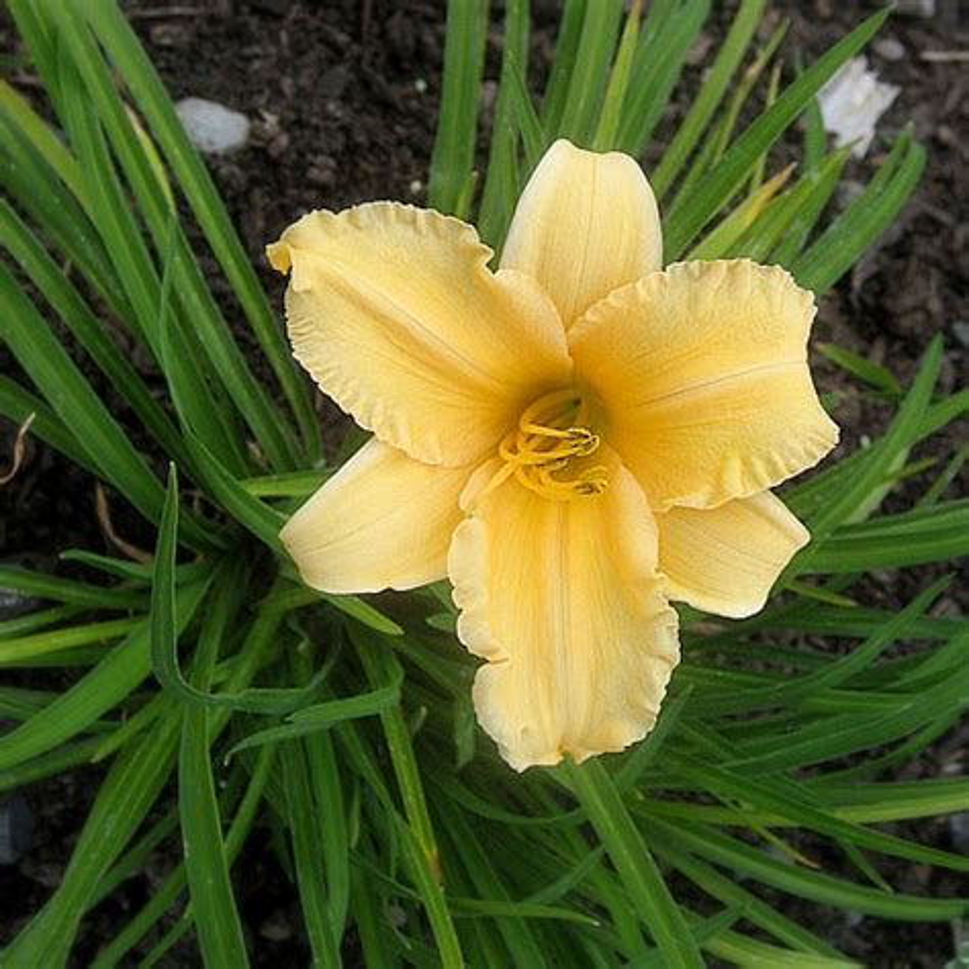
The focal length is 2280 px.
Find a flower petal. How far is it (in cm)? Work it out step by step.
Position in the image: (563, 618)
Endpoints: (550, 503), (575, 757)
Size in pixels = sqrt((575 - 550)^2 + (757 - 503)^2) = 255 px
True size ≈ 4.9 cm
Depth = focal length * true size / size in pixels = 2280 * 4.9 / 255 = 43.8 cm
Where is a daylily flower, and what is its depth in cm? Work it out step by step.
Position in the image: (552, 436)
Endpoints: (442, 215), (669, 675)
Size in pixels = sqrt((669 - 442)^2 + (675 - 215)^2) = 513 px
True size ≈ 9.9 cm
Depth = focal length * true size / size in pixels = 2280 * 9.9 / 513 = 44.0 cm
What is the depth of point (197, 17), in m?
0.670
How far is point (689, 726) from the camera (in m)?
0.521
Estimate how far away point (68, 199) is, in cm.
53.8
